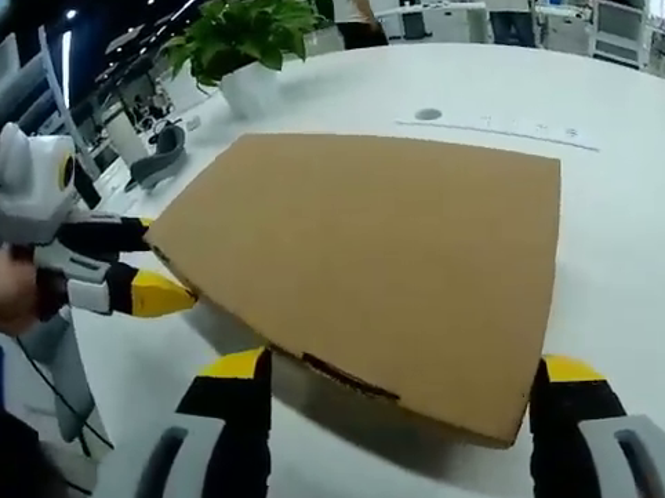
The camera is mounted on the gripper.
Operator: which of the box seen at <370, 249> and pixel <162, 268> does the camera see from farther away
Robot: pixel <162, 268>
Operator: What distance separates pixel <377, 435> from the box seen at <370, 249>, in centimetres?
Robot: 12.2 centimetres
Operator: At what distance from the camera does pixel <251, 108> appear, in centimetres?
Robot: 62.9 centimetres
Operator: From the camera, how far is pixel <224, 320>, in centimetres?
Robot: 25.7 centimetres
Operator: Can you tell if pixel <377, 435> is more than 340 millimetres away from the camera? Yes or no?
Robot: no
